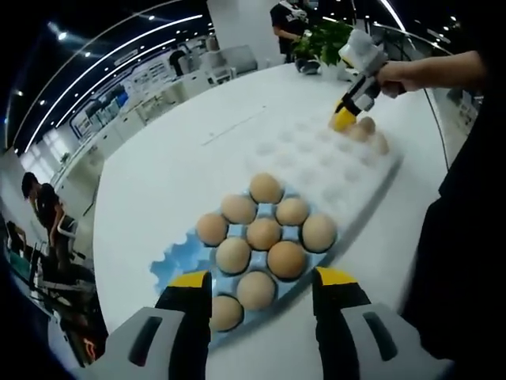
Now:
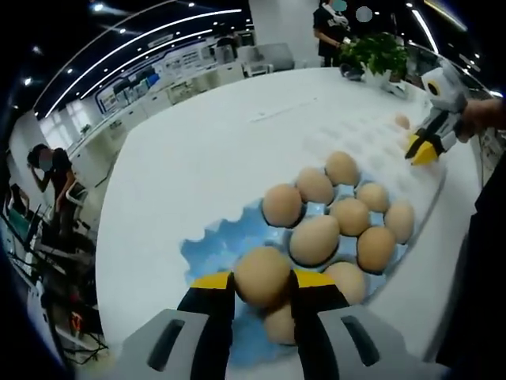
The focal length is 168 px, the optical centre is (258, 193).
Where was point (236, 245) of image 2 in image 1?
[186, 262]
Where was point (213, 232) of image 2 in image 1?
[169, 254]
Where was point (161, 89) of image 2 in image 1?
[131, 109]
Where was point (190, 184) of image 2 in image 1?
[155, 213]
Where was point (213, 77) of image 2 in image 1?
[180, 89]
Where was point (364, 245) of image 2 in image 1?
[271, 258]
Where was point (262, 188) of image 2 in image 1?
[207, 211]
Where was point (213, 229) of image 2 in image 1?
[168, 251]
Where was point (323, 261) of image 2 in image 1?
[242, 271]
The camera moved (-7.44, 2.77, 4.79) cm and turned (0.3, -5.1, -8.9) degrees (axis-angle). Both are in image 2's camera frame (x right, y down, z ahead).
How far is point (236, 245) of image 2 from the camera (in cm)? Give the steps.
Same point in image 1: (186, 262)
Lens distortion: too large to triangulate
Depth ≈ 16.4 cm
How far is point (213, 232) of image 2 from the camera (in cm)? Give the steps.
Same point in image 1: (169, 254)
Lens distortion: too large to triangulate
Depth ≈ 17.1 cm
